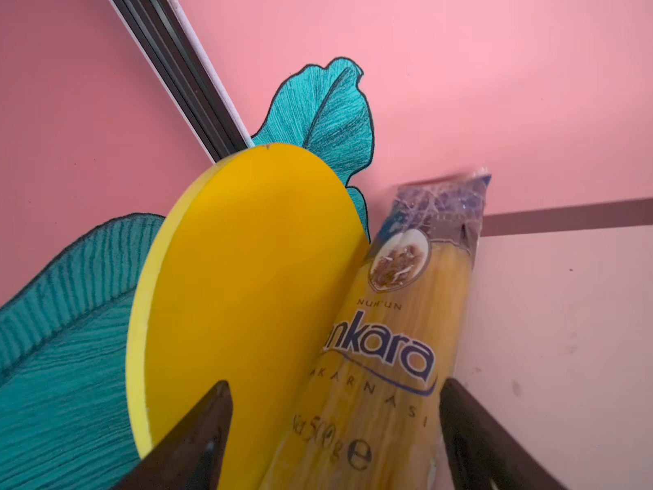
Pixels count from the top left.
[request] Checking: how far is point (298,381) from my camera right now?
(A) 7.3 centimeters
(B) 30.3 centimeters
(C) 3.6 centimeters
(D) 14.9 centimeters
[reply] (D)
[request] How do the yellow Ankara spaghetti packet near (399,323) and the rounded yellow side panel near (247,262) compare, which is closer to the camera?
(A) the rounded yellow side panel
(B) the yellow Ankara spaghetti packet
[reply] (A)
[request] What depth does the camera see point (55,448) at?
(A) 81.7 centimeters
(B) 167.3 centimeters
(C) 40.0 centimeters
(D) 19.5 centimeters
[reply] (D)
